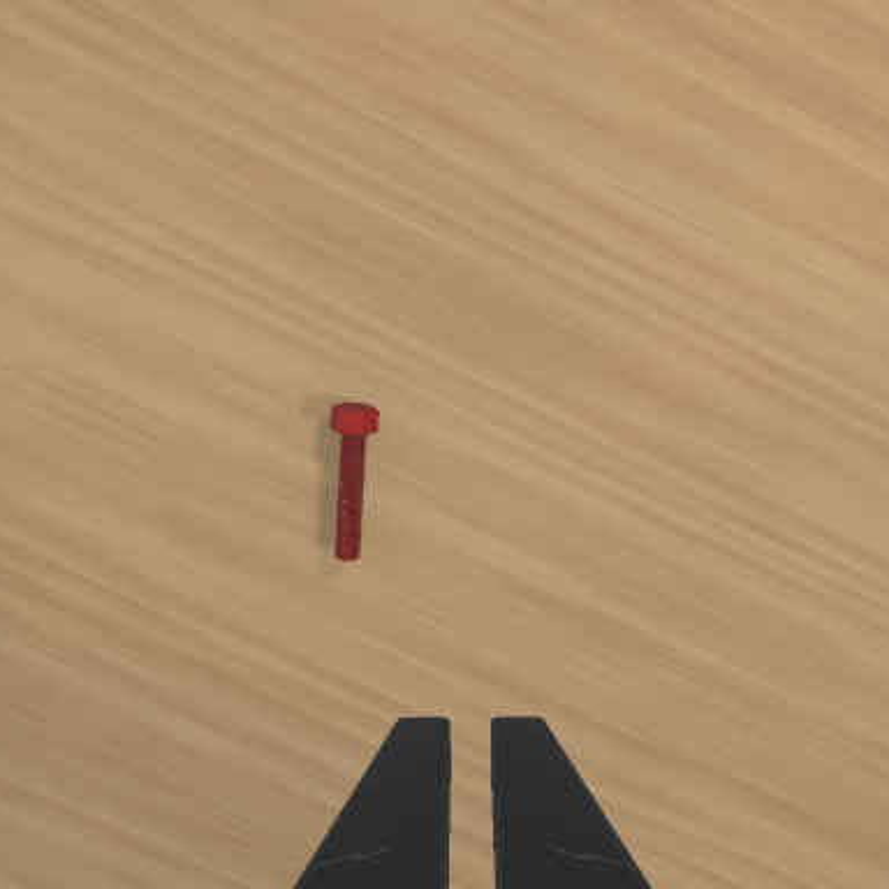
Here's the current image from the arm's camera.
The lateral offset of the bolt from the gripper fingertips is 2.6 cm left.
The forward distance from the fingertips along the approach axis to the bolt is 9.9 cm.
